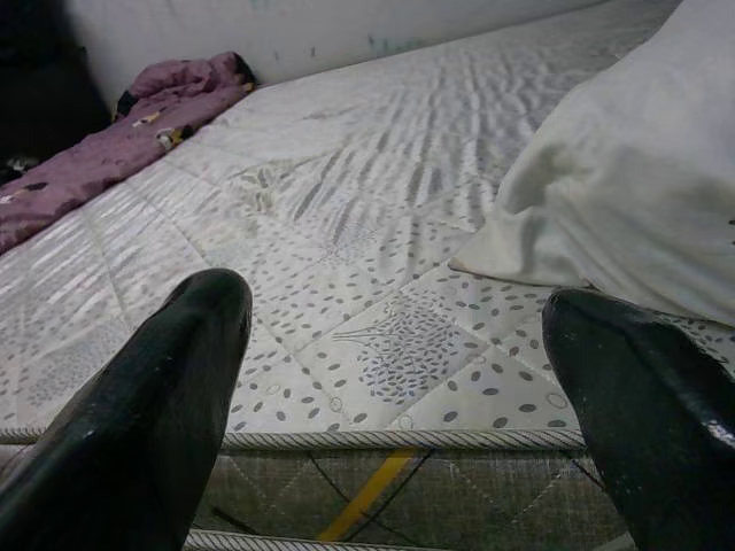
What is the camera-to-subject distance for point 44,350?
46.0 cm

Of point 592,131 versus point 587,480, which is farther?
point 592,131

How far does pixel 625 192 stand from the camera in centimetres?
26.6

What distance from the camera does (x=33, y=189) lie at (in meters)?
1.010

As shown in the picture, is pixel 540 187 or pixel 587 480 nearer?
pixel 587 480

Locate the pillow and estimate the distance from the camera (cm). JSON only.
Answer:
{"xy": [643, 195], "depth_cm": 25.7}

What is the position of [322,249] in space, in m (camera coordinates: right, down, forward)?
(-0.050, -0.027, 0.477)

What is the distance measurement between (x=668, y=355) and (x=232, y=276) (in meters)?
0.078

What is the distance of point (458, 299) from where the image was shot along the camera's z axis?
354 mm

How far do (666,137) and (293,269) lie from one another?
0.323 m

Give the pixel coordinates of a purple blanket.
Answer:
(125,127)

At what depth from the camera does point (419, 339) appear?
328 millimetres

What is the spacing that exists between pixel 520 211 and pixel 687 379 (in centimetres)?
29.2

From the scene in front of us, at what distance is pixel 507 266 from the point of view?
0.351 meters

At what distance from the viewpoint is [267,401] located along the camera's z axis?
316 mm

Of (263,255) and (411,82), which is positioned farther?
(411,82)

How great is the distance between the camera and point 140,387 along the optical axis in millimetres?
61

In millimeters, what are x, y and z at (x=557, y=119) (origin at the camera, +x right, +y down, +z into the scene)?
(125, -104, 310)
